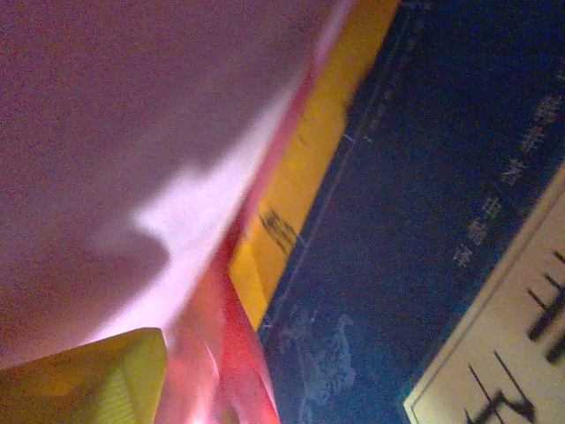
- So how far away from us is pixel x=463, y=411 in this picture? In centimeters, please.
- 7.2 cm
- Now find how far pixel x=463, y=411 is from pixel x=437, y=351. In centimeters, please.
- 1.3 cm
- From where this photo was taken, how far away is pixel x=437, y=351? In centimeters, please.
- 8.2 cm
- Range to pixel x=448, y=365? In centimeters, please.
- 7.7 cm
